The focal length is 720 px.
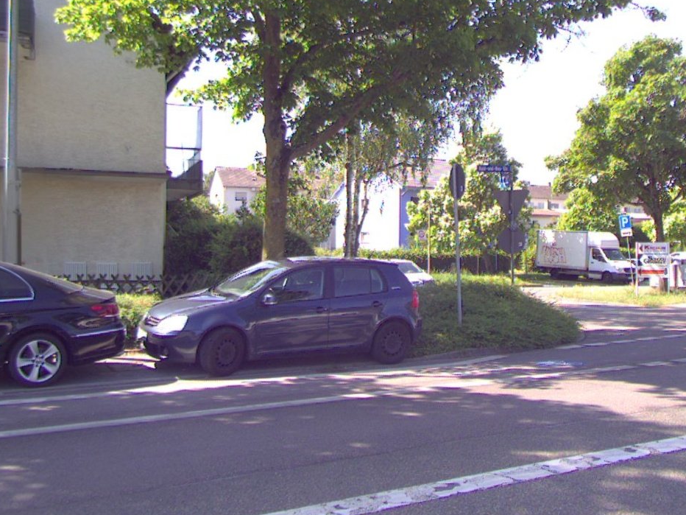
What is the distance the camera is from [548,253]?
47.7 m

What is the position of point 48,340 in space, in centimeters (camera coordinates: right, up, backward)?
(-344, -92, -861)

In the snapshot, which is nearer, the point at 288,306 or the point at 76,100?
the point at 288,306

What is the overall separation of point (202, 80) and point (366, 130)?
5534mm

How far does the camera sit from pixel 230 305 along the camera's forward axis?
9545 mm

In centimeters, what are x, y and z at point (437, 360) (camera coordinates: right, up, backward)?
(135, -139, -1024)

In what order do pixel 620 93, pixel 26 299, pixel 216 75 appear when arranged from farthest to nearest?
pixel 620 93 > pixel 216 75 > pixel 26 299

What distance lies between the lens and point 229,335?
31.6 ft

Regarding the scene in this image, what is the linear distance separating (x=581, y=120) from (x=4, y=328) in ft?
81.9

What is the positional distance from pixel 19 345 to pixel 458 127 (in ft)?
52.9

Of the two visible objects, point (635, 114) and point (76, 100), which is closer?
point (76, 100)

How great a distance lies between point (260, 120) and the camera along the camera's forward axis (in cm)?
1321

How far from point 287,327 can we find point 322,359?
0.77 metres

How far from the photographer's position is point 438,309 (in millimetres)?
13039

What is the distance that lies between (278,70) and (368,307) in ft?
17.1

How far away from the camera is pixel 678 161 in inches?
1213

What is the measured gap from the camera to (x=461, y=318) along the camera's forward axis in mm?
12204

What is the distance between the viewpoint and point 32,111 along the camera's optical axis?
17524 millimetres

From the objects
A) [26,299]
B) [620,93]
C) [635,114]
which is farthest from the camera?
[620,93]

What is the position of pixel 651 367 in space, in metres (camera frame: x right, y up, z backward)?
(3.91, -1.33, -9.09)

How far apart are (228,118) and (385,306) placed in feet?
24.7

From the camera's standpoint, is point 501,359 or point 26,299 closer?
point 26,299

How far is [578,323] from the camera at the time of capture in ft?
46.7
